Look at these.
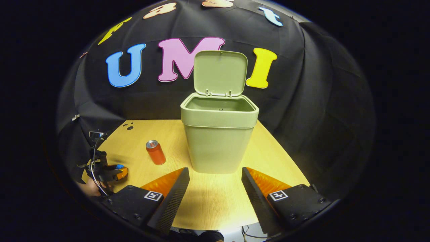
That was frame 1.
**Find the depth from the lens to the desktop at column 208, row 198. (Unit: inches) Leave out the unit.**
10.9

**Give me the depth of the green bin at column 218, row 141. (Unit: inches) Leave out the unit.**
11.1

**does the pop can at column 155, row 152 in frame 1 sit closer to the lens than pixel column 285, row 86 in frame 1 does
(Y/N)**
Y.

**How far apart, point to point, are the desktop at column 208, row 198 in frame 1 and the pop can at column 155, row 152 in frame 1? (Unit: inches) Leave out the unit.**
10.7

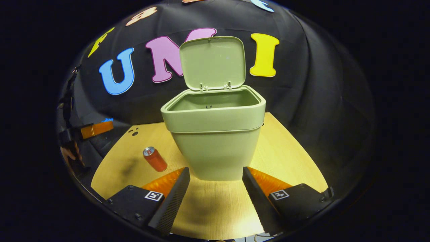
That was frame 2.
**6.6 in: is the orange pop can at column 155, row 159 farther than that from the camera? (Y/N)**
Y.

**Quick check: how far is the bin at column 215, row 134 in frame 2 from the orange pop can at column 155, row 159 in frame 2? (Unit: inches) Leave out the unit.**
11.2

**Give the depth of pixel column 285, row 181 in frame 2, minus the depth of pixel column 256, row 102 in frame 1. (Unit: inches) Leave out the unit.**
-16.6

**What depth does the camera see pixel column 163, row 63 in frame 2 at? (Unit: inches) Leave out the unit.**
16.0

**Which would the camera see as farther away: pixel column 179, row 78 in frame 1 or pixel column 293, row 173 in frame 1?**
pixel column 179, row 78 in frame 1

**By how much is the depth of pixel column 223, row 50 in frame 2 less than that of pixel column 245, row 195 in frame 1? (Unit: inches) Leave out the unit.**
1.7

